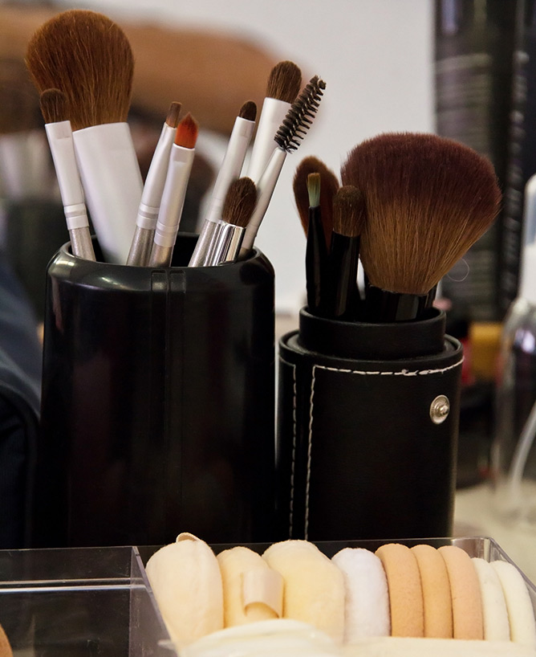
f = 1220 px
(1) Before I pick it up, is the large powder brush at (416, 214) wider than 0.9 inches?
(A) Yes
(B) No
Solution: A
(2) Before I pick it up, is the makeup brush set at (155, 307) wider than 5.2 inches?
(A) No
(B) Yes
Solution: A
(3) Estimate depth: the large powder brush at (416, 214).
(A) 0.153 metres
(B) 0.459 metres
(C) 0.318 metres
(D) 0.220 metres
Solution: B
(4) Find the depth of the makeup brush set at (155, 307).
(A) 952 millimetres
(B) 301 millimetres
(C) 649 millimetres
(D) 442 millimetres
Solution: D
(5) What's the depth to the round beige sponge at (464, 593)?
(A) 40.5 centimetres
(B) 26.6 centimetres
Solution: A
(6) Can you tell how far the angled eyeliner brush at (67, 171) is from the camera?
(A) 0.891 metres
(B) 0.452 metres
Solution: B
